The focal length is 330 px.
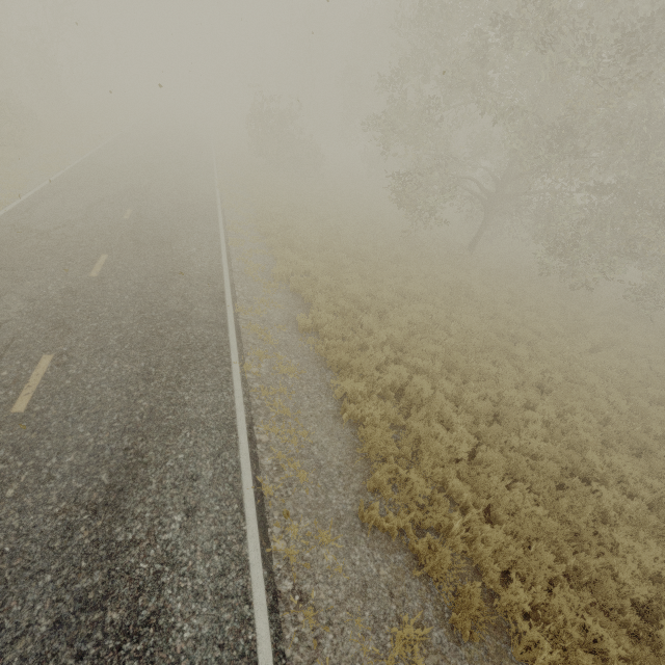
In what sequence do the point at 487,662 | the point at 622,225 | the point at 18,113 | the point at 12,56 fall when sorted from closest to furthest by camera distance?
the point at 487,662 → the point at 622,225 → the point at 18,113 → the point at 12,56

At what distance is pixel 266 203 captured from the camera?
19.1m

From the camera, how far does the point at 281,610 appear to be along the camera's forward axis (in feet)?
14.5

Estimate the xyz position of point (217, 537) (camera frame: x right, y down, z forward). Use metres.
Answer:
(-1.66, 2.98, 4.82)

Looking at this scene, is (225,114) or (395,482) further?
(225,114)

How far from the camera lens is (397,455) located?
701 cm

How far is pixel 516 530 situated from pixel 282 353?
6227 millimetres

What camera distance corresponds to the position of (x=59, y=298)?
8242 mm

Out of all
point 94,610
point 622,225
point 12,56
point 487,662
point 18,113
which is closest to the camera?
point 94,610

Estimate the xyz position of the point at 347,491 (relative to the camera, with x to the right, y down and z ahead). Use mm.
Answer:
(275, 2912, 6070)

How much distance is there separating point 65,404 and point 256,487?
371 cm

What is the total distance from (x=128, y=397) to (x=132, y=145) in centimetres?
2531

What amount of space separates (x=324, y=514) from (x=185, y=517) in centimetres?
219

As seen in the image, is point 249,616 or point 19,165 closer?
point 249,616

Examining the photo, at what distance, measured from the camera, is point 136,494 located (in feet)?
16.4

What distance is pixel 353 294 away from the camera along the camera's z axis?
39.0ft

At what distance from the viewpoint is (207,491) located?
5309 mm

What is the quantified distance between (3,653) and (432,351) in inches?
388

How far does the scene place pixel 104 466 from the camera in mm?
5211

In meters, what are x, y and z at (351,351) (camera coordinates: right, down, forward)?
(0.53, 0.53, 9.09)

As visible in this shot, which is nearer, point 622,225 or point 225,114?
point 622,225

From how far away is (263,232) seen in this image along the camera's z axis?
51.5 ft
